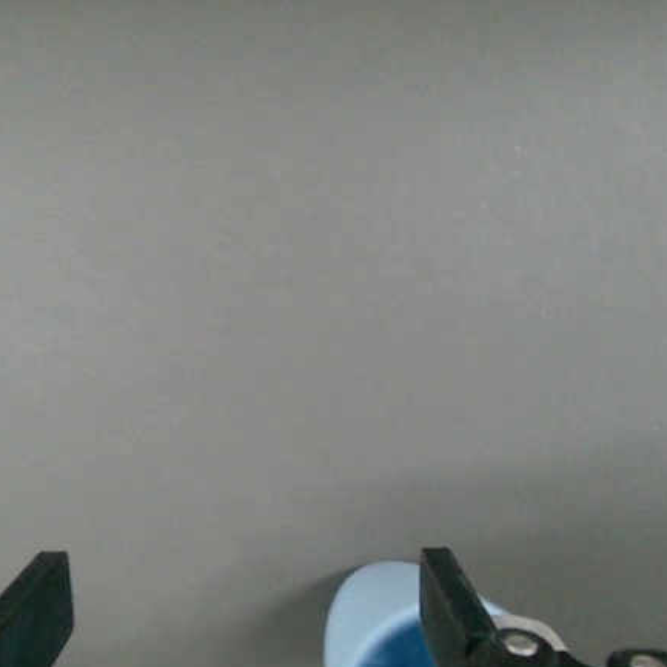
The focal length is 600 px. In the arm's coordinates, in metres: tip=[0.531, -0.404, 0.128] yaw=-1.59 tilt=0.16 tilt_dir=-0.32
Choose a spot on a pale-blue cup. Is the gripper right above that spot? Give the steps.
Pale-blue cup: at (370, 653)
Where the gripper would land: (252, 504)
Offset right in the picture ≈ 0.046 m
Offset up in the picture ≈ -0.046 m
Picture right, in the arm's axes = (cos(yaw), sin(yaw)) = (cos(-1.59), sin(-1.59)) = (-0.019, -1.000)
Picture up, in the arm's axes = (-sin(yaw), cos(yaw)) = (1.000, -0.019)
Move = offset right * picture right + offset up * picture up = 0.046 * (-0.019, -1.000) + (-0.046) * (1.000, -0.019) = (-0.047, -0.045) m
Target = tip + move = (0.531, -0.404) + (-0.047, -0.045) = (0.484, -0.449) m
Distance to move = sqrt((-0.047)^2 + (-0.045)^2) = 0.065 m
Lined up (within 0.02 m)? 0.065 >= 0.02, so no
